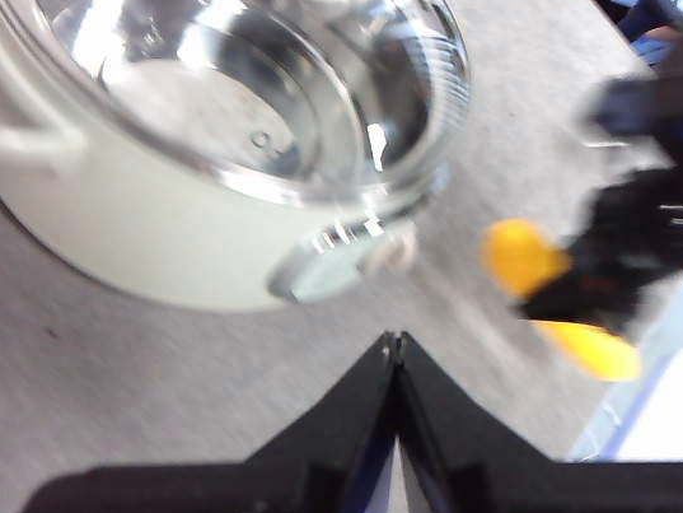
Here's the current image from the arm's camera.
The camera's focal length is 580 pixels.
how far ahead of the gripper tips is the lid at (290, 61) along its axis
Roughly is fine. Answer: That'd be 31cm.
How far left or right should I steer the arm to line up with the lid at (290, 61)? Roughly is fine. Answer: Estimate: 7cm left.
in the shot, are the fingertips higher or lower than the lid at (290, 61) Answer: The fingertips are lower in the shot.
